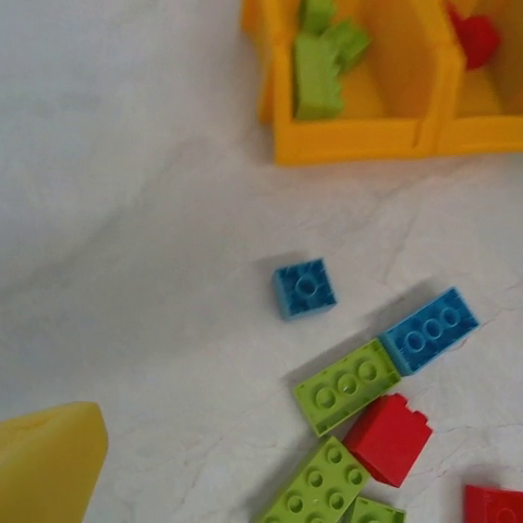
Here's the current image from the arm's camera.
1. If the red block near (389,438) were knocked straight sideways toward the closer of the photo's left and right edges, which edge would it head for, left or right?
right
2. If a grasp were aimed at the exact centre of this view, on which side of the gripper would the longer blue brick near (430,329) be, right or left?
right
